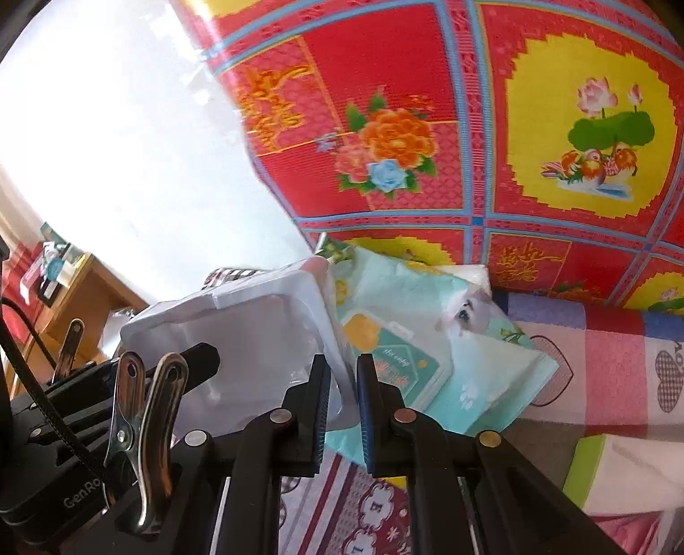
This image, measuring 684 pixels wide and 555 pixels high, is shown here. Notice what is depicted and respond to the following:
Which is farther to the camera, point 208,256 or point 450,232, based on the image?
point 208,256

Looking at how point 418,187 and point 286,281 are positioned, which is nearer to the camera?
point 286,281

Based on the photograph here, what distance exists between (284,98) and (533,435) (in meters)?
0.268

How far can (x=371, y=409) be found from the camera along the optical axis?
8.2 cm

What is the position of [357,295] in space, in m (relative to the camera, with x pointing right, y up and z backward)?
(0.013, -0.015, -0.225)

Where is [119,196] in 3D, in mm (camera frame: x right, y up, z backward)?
(-336, 128, -307)

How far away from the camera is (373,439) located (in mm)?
70

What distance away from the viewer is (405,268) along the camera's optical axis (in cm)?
20.6

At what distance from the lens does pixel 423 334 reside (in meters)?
0.194

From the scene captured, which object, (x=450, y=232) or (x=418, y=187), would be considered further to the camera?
(x=450, y=232)

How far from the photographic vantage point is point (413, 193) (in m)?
0.170

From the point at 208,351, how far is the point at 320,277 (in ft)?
0.248

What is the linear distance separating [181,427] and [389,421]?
128mm

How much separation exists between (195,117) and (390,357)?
0.779 feet

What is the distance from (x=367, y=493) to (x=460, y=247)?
0.195m

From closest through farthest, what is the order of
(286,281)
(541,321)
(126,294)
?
1. (286,281)
2. (541,321)
3. (126,294)

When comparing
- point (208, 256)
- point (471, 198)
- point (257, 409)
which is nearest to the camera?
point (257, 409)

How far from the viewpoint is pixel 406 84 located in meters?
0.109

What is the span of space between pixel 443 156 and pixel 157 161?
0.269 m

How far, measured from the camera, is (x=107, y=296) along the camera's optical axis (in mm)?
1051

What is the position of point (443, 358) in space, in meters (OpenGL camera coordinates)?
(0.071, -0.056, -0.179)

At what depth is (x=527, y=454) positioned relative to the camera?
130 mm

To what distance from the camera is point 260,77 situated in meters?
0.119
